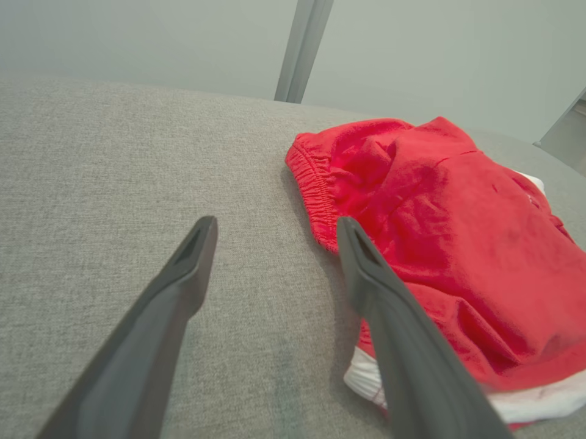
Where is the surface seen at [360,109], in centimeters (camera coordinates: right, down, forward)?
(17.5, -28.8, 78.1)

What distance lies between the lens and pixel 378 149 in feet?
0.682

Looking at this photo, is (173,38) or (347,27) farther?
(347,27)

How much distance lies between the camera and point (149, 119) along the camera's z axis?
9.92 inches

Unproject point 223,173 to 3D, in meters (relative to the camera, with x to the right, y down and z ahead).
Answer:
(-0.053, -0.035, 0.223)

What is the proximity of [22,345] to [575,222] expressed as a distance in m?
0.500

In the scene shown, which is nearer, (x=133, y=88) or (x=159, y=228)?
(x=159, y=228)

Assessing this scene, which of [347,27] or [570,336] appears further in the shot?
[347,27]

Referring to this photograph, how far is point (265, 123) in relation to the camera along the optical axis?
30.8 centimetres

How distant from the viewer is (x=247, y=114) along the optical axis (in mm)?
316

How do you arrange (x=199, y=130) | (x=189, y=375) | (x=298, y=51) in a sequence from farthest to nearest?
(x=298, y=51) > (x=199, y=130) > (x=189, y=375)

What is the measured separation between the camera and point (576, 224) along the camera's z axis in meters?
0.349

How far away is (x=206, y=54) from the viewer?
0.564 m

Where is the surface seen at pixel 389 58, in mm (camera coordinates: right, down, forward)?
(227, -382, 707)

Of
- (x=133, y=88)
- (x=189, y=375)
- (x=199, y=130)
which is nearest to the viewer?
(x=189, y=375)

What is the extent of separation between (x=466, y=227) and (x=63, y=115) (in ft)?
0.992

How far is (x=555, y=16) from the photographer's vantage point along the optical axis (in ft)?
2.502

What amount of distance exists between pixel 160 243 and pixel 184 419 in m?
0.088

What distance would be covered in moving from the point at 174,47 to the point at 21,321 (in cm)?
57.3

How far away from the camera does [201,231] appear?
0.094 m

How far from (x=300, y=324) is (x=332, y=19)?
65.3 centimetres

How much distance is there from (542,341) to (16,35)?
755mm

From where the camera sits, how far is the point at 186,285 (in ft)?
0.253
